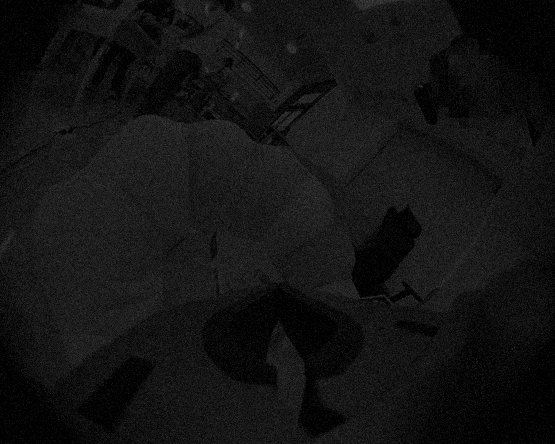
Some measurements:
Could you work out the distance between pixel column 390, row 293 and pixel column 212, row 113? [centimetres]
336
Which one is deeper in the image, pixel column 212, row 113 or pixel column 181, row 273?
pixel column 212, row 113
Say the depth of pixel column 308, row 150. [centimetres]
204
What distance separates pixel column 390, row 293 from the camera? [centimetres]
92
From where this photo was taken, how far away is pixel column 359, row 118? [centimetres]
159
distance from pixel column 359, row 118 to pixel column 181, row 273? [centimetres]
271
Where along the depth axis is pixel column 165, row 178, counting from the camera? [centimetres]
19
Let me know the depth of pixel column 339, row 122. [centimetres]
184
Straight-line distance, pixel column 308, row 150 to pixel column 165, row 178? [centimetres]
229
